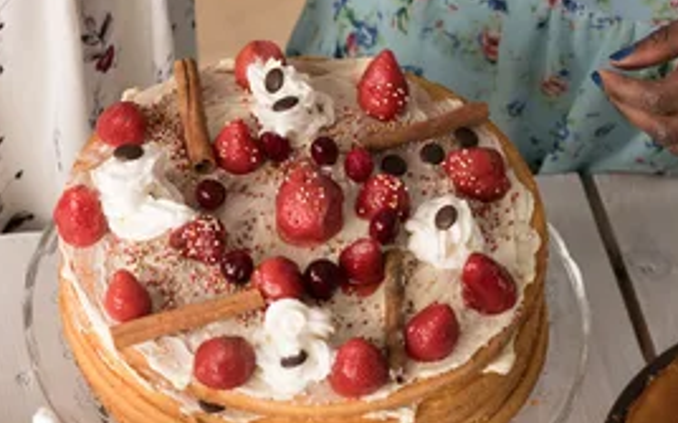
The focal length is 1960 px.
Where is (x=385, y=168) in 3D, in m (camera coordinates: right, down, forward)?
(0.03, -0.03, 1.36)

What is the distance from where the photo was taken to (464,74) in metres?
1.79

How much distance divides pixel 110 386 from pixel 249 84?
25cm

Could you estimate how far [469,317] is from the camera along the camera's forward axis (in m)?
1.29

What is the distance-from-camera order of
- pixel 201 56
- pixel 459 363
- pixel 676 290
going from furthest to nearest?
pixel 201 56 → pixel 676 290 → pixel 459 363

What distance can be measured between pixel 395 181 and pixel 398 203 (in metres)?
0.02

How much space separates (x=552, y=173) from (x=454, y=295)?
45 centimetres

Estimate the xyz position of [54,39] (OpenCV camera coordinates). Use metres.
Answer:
(-0.24, -0.14, 1.65)

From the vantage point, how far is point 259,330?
1.26 meters

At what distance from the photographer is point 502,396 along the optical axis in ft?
4.38

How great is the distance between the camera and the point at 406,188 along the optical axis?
4.42 ft

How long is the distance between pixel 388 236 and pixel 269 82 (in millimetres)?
155

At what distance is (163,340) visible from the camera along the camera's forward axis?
126 centimetres

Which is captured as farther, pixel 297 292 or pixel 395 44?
pixel 395 44

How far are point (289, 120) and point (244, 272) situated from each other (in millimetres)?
143

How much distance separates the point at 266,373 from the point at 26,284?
0.25 meters

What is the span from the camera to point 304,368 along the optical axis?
1.24 m

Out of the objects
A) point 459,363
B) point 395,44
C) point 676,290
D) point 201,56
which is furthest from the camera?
point 201,56

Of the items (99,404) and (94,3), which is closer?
(99,404)

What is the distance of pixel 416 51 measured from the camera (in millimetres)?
1792

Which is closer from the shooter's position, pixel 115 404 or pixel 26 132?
pixel 115 404

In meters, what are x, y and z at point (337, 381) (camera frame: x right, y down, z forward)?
(0.00, 0.11, 1.23)

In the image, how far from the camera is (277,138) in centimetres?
138
